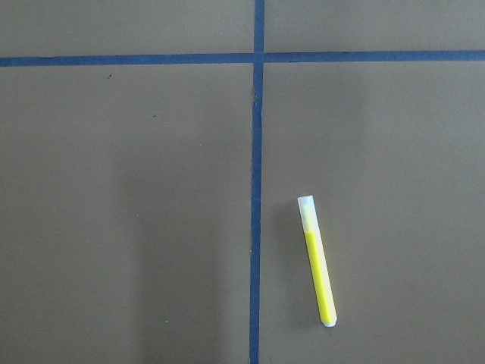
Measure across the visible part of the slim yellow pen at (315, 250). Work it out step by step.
Actual size ≈ 13.0 cm
Edge pixels: (305, 196), (330, 326)
Apparent size = √((330 - 305)² + (326 - 196)²) = 132 px
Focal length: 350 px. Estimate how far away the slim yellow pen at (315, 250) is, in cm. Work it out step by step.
Depth = focal length × actual size / apparent size = 350 × 13.0 / 132 = 34.5 cm
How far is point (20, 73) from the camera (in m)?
0.382
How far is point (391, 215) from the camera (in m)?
0.354
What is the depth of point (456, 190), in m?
0.350
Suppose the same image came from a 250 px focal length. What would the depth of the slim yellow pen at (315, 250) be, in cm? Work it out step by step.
Depth = focal length × actual size / apparent size = 250 × 13.0 / 132 = 24.6 cm
